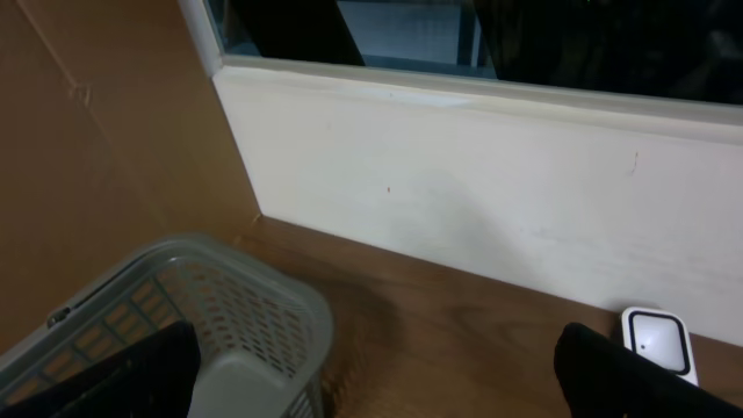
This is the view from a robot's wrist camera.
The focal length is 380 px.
Query: How far is the fingertip position from the grey plastic basket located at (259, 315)?
Result: It's 44.8 cm.
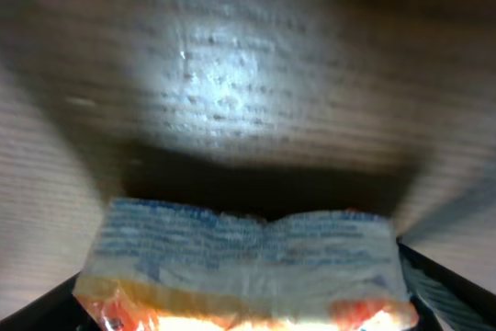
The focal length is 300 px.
Query: How far is the fingertip position from the packet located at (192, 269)?
Result: It's 3.5 cm.
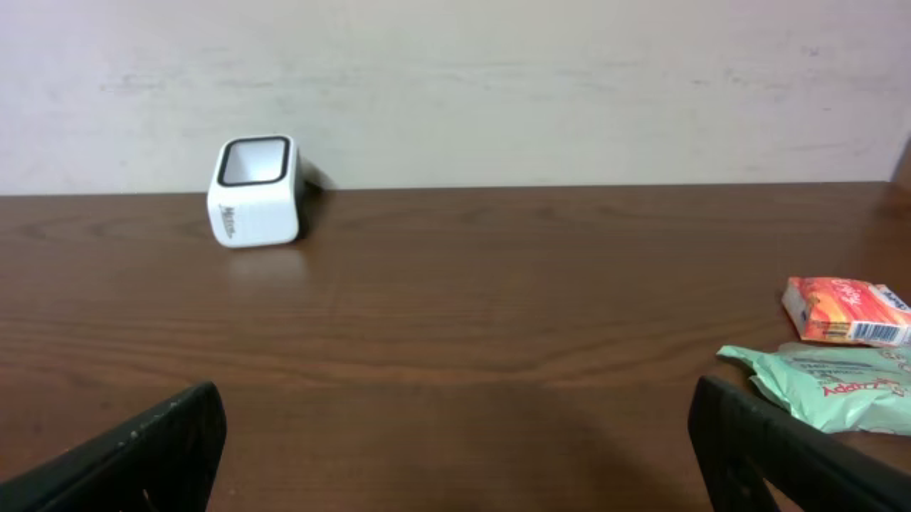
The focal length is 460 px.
Query: How far is the fingertip position from the thin pale green packet?
Result: It's 32.0 cm.
